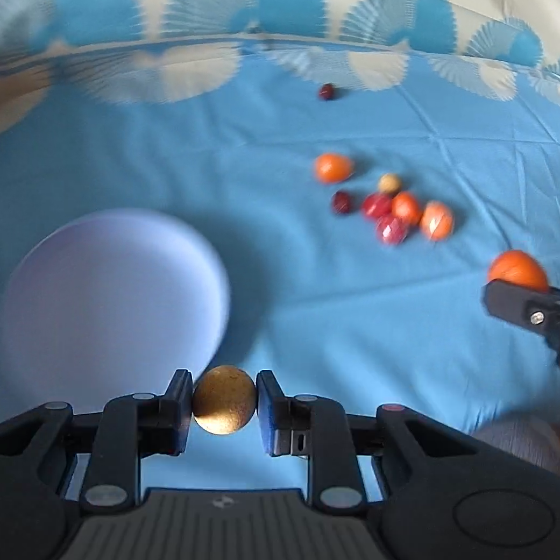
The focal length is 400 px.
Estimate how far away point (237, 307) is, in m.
0.351
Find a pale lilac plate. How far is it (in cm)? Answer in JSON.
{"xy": [114, 295], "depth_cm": 34.8}
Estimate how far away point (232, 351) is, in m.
0.329
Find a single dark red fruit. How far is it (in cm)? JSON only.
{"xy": [326, 92], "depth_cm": 50.1}
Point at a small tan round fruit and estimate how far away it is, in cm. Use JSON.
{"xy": [224, 400], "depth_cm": 13.0}
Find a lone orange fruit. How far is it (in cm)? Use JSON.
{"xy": [333, 166], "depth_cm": 41.5}
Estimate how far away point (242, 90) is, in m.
0.516
